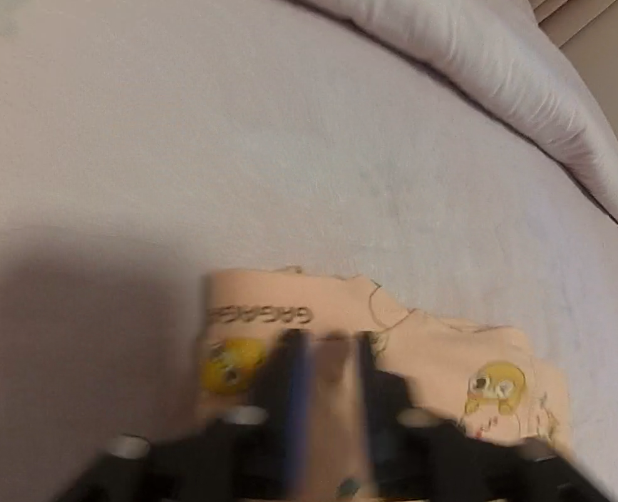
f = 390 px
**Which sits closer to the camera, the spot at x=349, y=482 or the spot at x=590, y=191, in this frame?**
The spot at x=349, y=482.

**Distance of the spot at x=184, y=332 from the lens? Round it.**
About 12cm.

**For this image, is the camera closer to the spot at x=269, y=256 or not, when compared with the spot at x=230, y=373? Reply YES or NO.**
NO.

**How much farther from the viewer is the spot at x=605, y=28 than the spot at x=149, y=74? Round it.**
About 71cm.

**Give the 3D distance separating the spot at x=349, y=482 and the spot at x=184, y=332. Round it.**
About 8cm.

